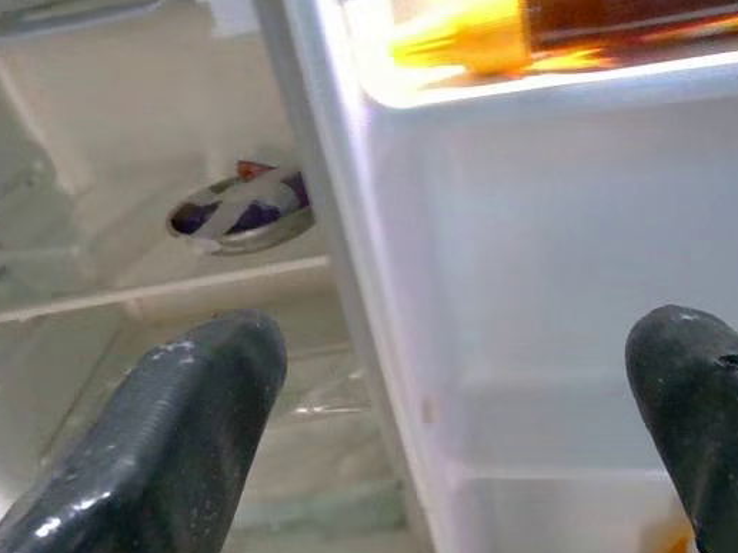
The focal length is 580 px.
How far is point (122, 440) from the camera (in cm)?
6.0
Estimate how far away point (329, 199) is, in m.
0.211
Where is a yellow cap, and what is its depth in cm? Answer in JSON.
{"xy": [481, 36], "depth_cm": 18.8}
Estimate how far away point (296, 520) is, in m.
0.706
